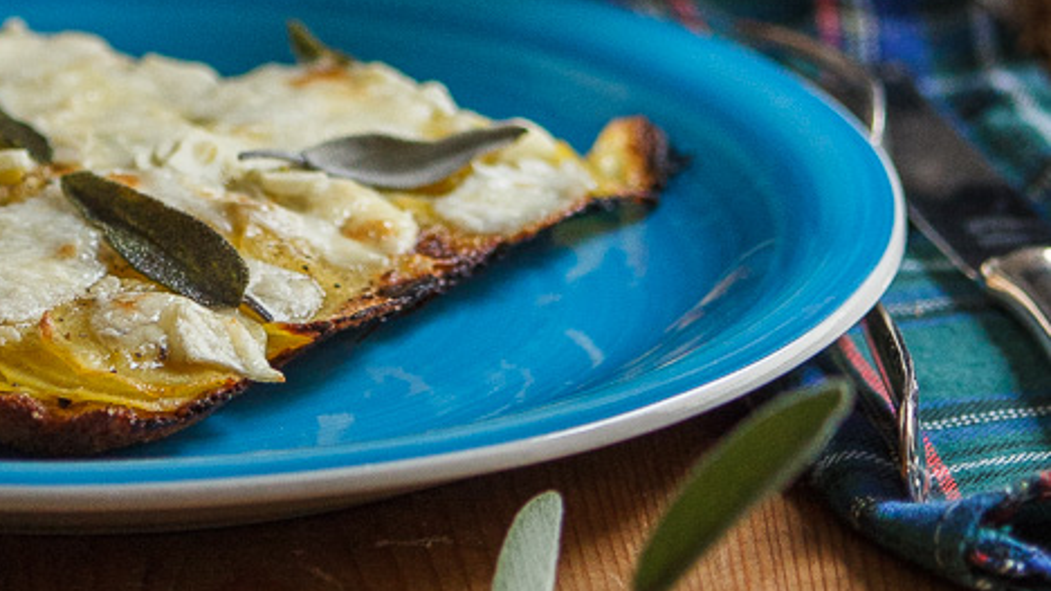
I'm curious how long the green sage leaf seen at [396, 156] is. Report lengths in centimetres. Approx. 4.7 centimeters.
